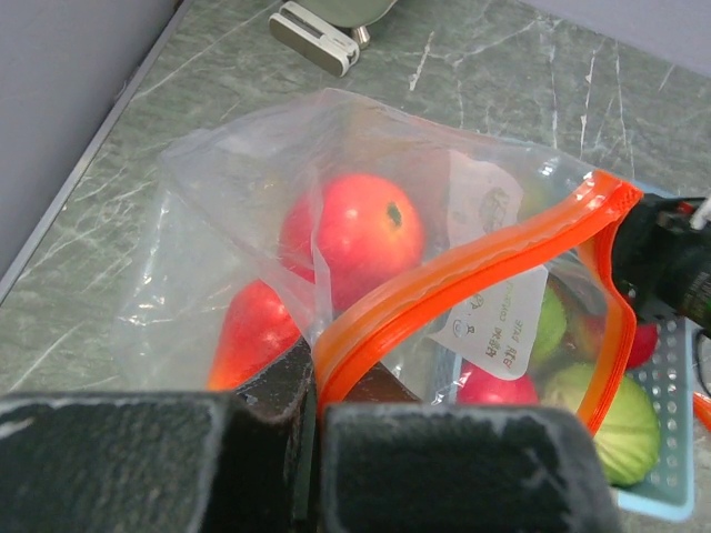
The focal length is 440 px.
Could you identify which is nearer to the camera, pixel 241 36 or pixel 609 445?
pixel 609 445

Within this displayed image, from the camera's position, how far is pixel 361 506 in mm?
33

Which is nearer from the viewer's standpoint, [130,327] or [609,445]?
[609,445]

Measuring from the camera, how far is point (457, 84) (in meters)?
0.53

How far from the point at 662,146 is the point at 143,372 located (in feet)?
2.18

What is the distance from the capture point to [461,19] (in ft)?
1.88

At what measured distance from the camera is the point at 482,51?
560 mm

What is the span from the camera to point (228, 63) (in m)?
0.48

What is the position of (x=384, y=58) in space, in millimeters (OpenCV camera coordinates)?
(37, -257, 527)

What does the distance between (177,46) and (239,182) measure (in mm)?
200

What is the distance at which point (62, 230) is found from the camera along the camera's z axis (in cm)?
39.7

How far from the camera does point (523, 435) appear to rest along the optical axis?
0.113ft

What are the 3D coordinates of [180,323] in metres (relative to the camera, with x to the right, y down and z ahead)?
(-0.151, 0.047, 0.376)

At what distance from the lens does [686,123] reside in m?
0.58

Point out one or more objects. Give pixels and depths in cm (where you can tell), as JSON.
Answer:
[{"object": "zipper", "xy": [467, 278]}, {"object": "round red fruit", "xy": [353, 233]}, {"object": "zip-top bag", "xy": [233, 189], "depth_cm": 41.0}, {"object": "white printed label", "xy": [489, 317]}]

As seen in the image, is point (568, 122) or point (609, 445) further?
point (568, 122)

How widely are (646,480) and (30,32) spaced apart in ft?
2.05

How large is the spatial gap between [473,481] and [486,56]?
2.041ft
